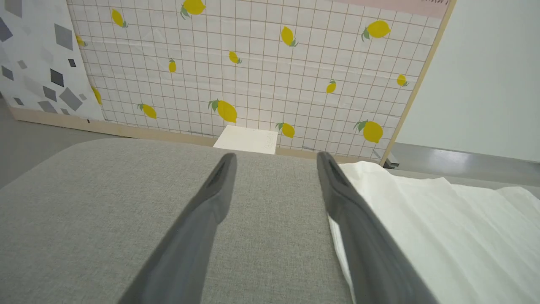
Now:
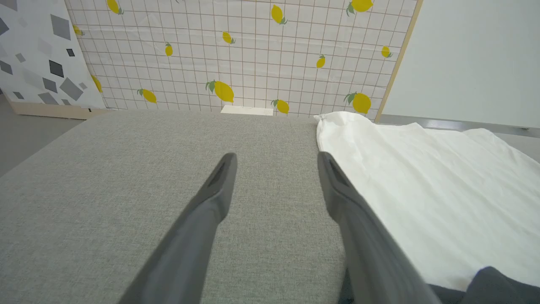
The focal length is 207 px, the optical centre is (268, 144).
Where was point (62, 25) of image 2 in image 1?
[65, 35]
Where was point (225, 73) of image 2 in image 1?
[229, 93]
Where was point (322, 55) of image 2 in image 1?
[333, 81]
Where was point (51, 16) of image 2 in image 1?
[55, 25]
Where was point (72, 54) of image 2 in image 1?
[74, 64]
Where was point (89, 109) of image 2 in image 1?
[88, 121]
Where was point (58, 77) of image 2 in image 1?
[58, 87]
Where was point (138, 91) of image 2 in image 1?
[138, 105]
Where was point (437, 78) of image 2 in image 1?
[454, 108]
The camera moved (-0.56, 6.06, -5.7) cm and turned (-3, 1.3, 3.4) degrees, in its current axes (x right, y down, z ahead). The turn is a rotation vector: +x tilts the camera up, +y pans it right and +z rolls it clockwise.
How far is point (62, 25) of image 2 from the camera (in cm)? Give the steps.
Match in image 1: (65, 35)
Lens distortion: too large to triangulate
Estimated depth ≈ 77.1 cm
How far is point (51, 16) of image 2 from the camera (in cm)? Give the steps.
Match in image 1: (55, 25)
Lens distortion: too large to triangulate
Estimated depth ≈ 74.9 cm
